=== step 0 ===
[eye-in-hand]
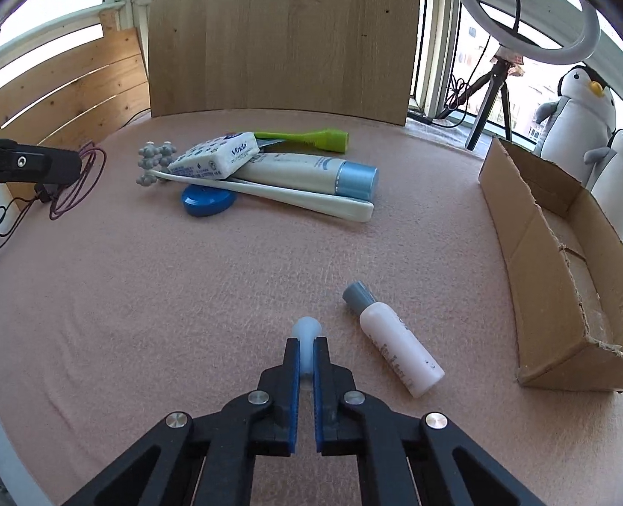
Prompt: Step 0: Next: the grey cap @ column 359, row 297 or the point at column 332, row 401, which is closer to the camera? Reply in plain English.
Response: That would be the point at column 332, row 401.

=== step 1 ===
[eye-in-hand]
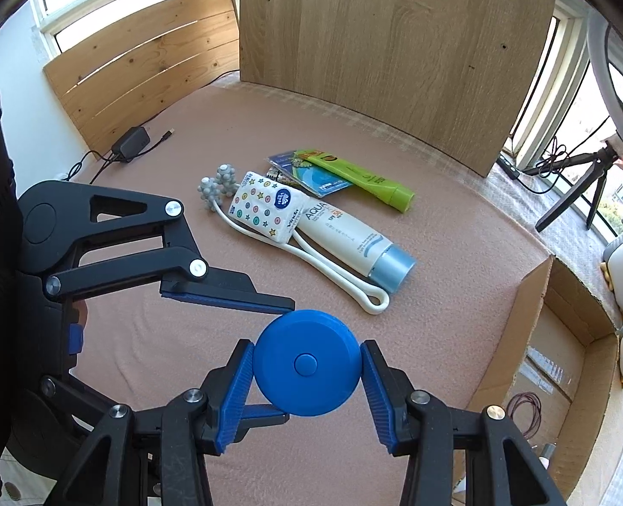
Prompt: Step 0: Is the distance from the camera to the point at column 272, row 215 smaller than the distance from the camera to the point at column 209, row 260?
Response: no

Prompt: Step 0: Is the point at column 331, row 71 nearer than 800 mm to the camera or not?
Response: yes

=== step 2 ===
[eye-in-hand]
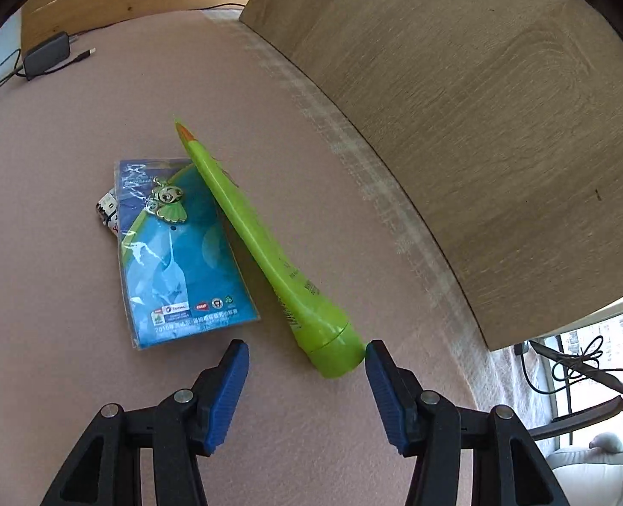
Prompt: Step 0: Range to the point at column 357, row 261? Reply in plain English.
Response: It's 170 mm away.

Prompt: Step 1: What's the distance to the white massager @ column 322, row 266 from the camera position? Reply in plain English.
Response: The camera is 235 mm from the white massager @ column 322, row 266.

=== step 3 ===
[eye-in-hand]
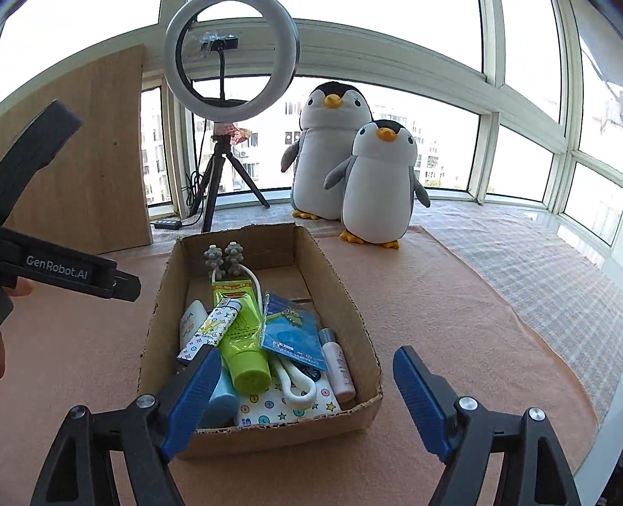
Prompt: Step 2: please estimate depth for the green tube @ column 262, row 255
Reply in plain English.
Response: The green tube @ column 262, row 255 sits about 101 mm away.

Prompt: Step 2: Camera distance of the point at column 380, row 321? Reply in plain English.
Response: The camera is 154 mm from the point at column 380, row 321.

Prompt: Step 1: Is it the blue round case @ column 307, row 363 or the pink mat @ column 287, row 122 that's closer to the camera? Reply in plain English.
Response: The blue round case is nearer.

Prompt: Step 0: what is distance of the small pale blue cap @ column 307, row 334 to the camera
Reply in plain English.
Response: Somewhere near 117 mm.

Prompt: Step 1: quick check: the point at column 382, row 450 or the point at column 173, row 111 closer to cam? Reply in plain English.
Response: The closer one is the point at column 382, row 450.

